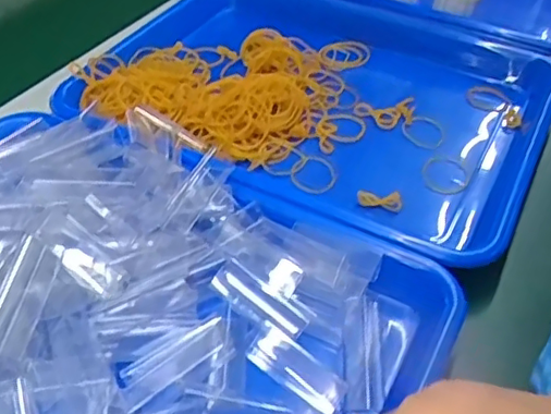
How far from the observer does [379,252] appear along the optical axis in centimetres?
35.4

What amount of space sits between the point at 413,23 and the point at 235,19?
0.528ft

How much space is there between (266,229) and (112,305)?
91 mm

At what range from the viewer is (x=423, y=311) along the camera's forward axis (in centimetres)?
33.4

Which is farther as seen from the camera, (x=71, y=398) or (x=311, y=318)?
(x=311, y=318)

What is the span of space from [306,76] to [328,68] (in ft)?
0.105

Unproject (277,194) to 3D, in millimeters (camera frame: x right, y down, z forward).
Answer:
(1, -8, 387)

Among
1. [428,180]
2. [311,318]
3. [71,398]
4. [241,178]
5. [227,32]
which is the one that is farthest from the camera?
[227,32]

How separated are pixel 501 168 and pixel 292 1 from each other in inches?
9.85

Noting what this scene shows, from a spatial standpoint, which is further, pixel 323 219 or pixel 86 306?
pixel 323 219

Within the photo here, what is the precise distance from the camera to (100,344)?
0.319 metres

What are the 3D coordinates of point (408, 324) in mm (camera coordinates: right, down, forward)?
(70, 62, 335)

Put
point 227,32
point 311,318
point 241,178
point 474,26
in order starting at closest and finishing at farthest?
point 311,318
point 241,178
point 474,26
point 227,32

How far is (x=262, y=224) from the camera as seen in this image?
1.155 ft

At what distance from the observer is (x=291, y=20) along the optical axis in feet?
1.865

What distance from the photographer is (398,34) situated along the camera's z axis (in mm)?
532

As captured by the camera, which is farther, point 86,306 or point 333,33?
point 333,33

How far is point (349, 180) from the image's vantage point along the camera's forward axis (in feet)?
1.389

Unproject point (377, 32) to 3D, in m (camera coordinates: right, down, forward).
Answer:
(0.087, -0.149, 0.535)

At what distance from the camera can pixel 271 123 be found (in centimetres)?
44.5

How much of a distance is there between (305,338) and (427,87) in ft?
0.948

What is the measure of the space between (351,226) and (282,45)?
0.209 meters

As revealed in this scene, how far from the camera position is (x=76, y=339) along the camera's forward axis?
1.047 feet
